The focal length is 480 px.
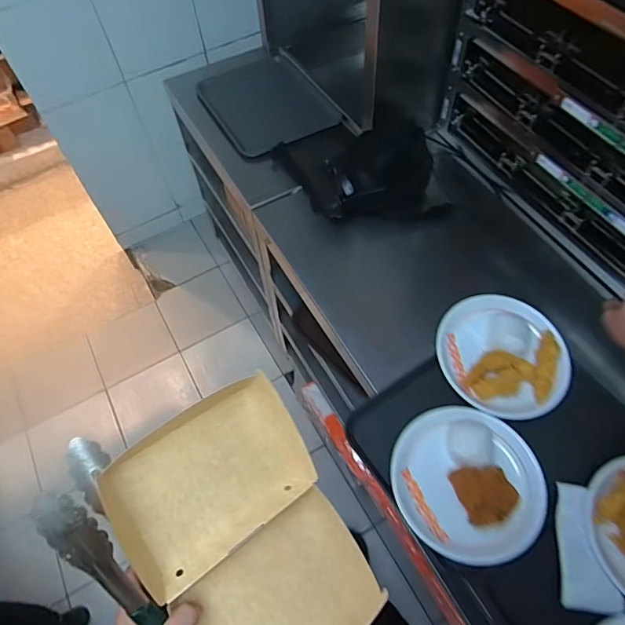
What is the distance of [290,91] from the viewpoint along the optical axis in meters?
1.30

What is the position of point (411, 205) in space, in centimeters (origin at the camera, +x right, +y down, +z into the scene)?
(22.5, -24.5, 109.0)

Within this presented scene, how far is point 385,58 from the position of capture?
43.13 inches

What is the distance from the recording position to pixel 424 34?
1.01 metres

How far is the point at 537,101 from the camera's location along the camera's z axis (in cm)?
88.8

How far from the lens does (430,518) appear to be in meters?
0.71

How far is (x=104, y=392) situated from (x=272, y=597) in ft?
4.63

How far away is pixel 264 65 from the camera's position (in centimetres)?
133.7

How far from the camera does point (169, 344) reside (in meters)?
1.80

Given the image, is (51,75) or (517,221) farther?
(51,75)

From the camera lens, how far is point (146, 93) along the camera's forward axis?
1629 millimetres

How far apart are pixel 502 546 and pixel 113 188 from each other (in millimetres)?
1769

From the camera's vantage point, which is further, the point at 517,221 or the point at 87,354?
the point at 87,354

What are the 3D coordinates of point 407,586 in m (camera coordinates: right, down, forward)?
(0.272, 0.786, 1.369)

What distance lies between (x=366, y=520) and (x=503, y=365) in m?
0.86

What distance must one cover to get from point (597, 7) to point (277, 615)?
3.116 ft

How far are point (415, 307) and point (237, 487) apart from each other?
75.4cm

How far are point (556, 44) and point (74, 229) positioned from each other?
2316mm

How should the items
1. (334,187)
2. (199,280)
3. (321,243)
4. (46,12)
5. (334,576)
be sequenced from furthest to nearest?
(199,280), (46,12), (321,243), (334,187), (334,576)

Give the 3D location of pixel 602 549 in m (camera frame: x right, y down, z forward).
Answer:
(0.408, 0.333, 0.671)

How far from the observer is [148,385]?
1.73m

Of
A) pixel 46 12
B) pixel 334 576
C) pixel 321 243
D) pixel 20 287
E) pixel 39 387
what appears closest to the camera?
pixel 334 576

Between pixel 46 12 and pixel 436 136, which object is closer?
pixel 436 136
